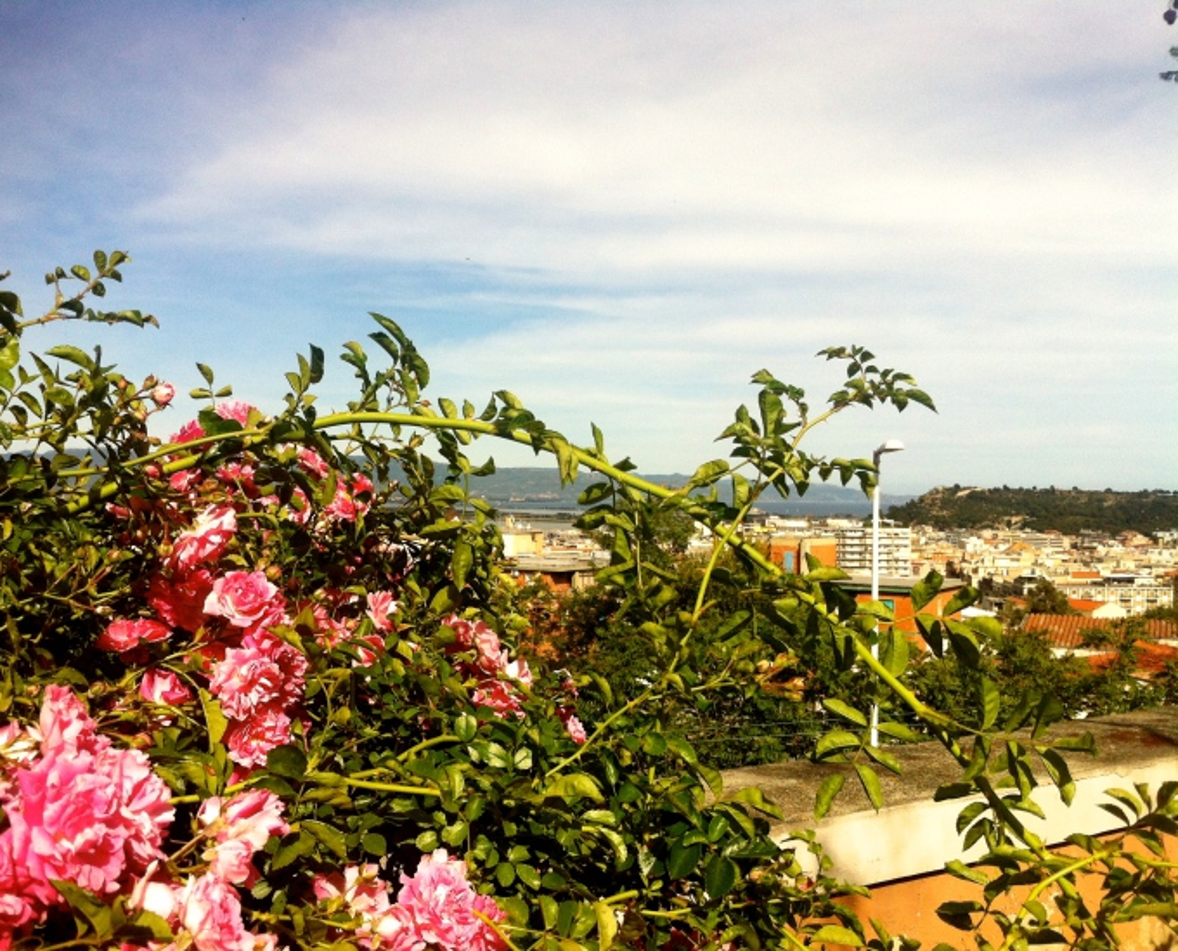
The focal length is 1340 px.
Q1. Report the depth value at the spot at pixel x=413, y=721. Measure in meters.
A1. 1.506

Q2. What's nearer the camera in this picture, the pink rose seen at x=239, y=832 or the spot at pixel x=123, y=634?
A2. pink rose seen at x=239, y=832

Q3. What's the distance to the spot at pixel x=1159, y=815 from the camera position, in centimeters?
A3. 143.2

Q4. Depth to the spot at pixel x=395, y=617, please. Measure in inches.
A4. 61.9

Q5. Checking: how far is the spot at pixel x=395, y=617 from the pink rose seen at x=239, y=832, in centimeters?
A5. 44.9

